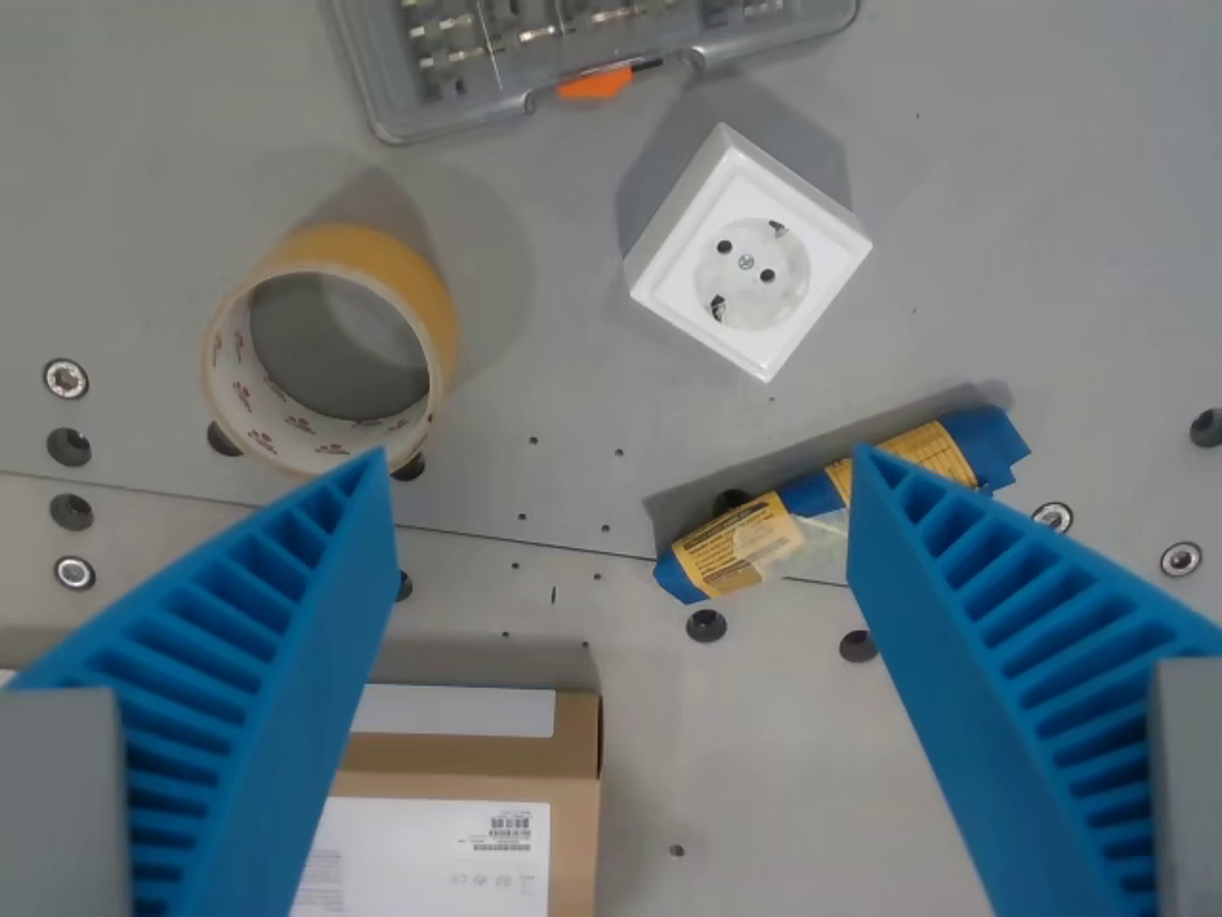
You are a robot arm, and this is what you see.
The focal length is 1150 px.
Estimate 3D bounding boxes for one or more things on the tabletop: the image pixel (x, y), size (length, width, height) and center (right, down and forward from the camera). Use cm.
- white power socket: [741, 255], [6.4, 6.3, 5.0], [4.7, -7.7, 41.5] cm
- yellow tape roll: [247, 405], [8.7, 8.3, 5.1], [-10.1, -4.1, 43.1] cm

